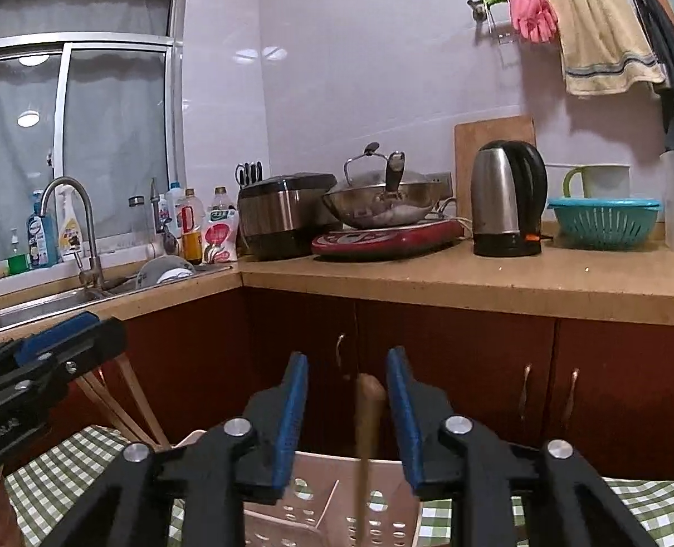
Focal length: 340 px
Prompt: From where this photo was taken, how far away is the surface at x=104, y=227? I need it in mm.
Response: 1187 millimeters

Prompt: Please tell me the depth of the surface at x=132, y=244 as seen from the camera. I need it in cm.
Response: 121.0 centimeters

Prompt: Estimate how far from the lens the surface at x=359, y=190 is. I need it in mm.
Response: 768 millimeters

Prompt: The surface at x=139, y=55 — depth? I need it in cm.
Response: 121.8 centimeters

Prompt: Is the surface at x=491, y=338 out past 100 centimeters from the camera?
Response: No

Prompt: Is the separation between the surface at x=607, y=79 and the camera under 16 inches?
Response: No

